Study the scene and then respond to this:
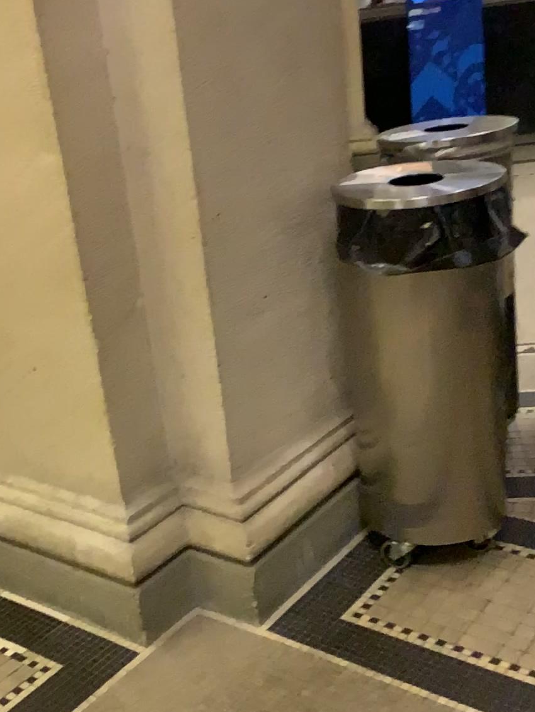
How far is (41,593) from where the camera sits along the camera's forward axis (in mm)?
2366

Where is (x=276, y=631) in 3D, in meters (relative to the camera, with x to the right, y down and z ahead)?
(0.02, 0.62, 2.26)

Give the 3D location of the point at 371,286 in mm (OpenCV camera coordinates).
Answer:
(232, -156, 2267)

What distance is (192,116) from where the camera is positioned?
6.66ft

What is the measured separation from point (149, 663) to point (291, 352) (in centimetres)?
80

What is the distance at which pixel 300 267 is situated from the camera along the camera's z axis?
2410 mm

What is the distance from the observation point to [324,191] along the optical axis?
2.44m

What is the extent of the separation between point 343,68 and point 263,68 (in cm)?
32

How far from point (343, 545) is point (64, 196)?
112 centimetres

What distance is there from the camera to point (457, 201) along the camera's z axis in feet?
6.85

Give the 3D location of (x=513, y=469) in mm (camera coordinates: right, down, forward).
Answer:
(683, 319, 2827)

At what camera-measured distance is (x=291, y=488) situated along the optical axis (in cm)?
240

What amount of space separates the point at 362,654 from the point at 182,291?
0.87m

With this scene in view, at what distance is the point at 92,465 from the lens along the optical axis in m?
2.22

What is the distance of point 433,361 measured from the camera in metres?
2.20

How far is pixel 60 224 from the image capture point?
6.66 ft

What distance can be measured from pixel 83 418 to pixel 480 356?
0.90 m
